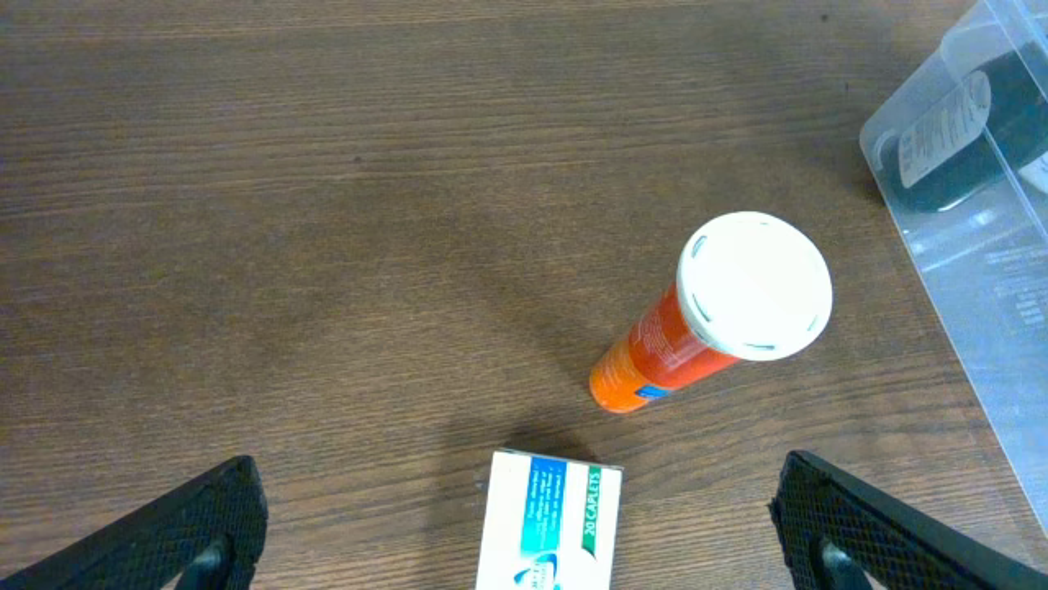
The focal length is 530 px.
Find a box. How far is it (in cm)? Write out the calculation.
Pixel: (551, 517)
Endpoints: (486, 518), (614, 535)
Span in pixels = √((614 - 486)² + (535 - 518)²) = 129 px
Real span ≈ 4.9 cm
Depth = focal length · real span / span in pixels = 530 · 4.9 / 129 = 20.1 cm
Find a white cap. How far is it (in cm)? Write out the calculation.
Pixel: (755, 289)
Endpoints: (677, 285), (831, 285)
Span in pixels = 831 - 677 = 154 px
Real span ≈ 3.5 cm
Depth = focal length · real span / span in pixels = 530 · 3.5 / 154 = 12.0 cm
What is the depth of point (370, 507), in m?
0.223
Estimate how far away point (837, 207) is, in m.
0.284
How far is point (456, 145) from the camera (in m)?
0.284
